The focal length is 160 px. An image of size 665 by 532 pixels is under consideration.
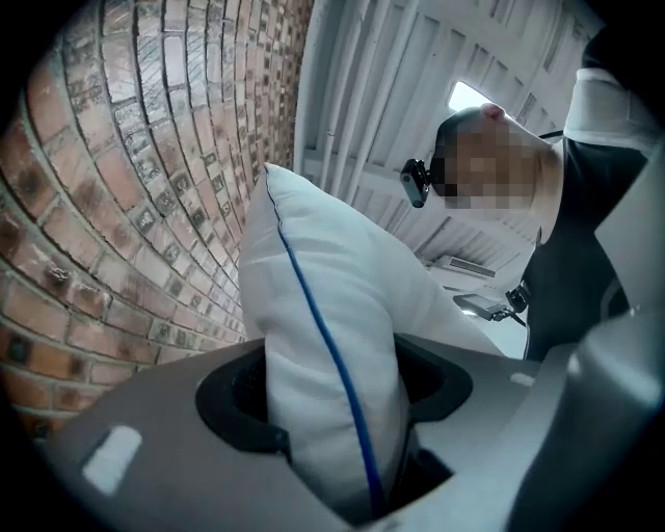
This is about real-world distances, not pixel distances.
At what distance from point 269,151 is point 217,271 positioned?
60.0cm

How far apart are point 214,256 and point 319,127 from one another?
1.560m

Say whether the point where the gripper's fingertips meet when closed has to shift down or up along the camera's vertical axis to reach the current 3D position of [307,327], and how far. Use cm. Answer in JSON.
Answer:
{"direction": "up", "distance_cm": 2.3}

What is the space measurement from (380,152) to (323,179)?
0.714m

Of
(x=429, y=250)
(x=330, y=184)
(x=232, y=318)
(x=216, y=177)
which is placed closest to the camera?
(x=216, y=177)

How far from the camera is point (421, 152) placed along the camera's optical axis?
1307 millimetres

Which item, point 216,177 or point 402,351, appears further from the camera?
point 216,177

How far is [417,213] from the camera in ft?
6.439

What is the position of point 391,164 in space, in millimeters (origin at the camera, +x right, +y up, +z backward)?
(623, 1057, -1483)

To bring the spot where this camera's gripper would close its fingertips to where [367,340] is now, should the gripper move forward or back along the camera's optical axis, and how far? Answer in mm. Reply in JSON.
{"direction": "back", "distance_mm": 39}

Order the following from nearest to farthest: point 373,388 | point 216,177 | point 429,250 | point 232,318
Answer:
point 373,388, point 216,177, point 232,318, point 429,250

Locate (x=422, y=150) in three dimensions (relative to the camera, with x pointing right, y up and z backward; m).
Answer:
(0.912, 1.155, -1.285)

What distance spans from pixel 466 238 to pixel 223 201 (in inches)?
122.20

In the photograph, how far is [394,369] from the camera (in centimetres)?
6.8

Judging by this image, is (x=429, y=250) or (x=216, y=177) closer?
(x=216, y=177)

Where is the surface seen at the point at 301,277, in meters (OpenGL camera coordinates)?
(-0.017, -0.008, -0.081)

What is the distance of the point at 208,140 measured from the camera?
28.0 centimetres

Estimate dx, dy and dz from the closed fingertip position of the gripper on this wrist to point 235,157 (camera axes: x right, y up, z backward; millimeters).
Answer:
(-335, 405, -307)

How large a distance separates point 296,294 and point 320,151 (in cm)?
179.4

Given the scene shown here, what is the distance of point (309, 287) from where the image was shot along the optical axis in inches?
3.10

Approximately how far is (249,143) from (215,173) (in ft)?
0.710

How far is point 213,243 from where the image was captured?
439 mm

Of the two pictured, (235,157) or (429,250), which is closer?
(235,157)

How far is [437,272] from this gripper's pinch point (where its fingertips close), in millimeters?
2942

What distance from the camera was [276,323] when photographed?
0.074 m

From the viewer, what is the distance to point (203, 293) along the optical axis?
41.8 cm

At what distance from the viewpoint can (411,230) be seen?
7.250 feet
